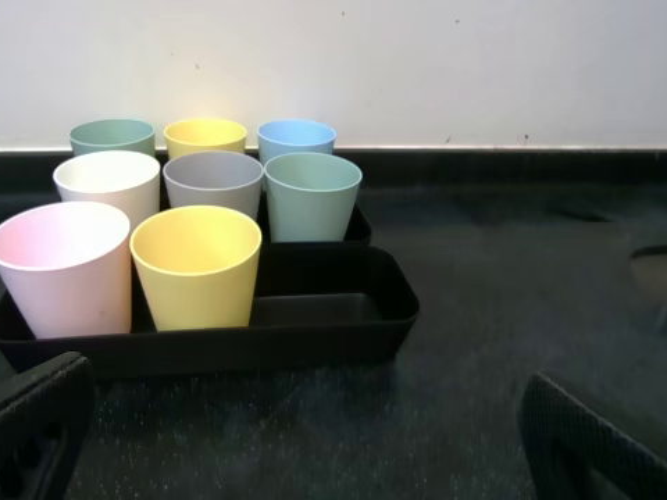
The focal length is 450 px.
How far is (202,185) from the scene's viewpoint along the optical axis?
0.35 m

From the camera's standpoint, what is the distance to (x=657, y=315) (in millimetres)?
388

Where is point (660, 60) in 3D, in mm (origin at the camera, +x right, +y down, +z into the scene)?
(364, -213, 546)

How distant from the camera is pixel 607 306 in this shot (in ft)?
1.28

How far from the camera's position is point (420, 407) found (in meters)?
0.28

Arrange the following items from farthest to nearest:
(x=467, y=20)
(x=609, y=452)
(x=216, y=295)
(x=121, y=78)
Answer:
(x=467, y=20) → (x=121, y=78) → (x=216, y=295) → (x=609, y=452)

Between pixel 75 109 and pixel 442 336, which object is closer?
pixel 442 336

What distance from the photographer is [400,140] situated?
0.52 m

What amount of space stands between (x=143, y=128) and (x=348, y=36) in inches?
8.53

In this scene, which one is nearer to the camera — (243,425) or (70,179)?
(243,425)

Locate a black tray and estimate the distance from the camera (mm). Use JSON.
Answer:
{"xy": [267, 349], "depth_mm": 270}

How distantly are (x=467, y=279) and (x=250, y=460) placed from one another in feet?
0.81

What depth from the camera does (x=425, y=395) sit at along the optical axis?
0.29 meters

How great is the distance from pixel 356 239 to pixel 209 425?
0.19 m

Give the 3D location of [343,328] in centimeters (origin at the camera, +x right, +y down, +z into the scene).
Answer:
(0.5, 4.7, 27.1)

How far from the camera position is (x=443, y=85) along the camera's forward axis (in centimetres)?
49.6

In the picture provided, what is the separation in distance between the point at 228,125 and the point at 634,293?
1.278 ft

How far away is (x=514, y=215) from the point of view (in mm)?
515
